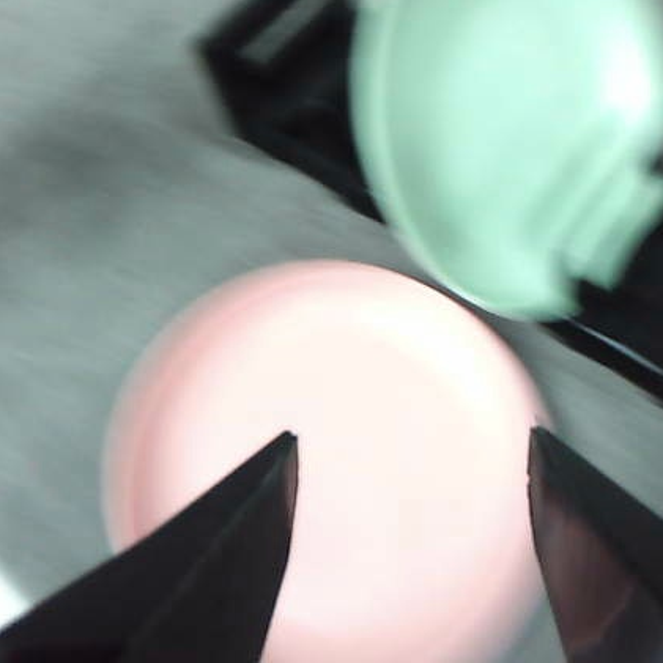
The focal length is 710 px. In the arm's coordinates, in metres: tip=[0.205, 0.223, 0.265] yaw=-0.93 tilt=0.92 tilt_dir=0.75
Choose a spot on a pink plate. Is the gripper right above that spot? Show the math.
Pink plate: pixel (329, 449)
Going straight down, the gripper lands at: (475, 615)
Offset right in the image: about -0.072 m
Offset up in the image: about 0.076 m
Image right, in the arm's axes = (cos(yaw), sin(yaw)) = (cos(-0.93), sin(-0.93)) = (0.598, -0.802)
Image up, in the arm's axes = (-sin(yaw), cos(yaw)) = (0.802, 0.598)
Move = offset right * image right + offset up * image up = -0.072 * (0.598, -0.802) + 0.076 * (0.802, 0.598) = (0.018, 0.103) m
Target = tip + move = (0.205, 0.223) + (0.018, 0.103) = (0.223, 0.326) m
Distance to move = sqrt(0.018^2 + 0.103^2) = 0.105 m
Lined up (within 0.02 m)? 0.105 >= 0.02, so no
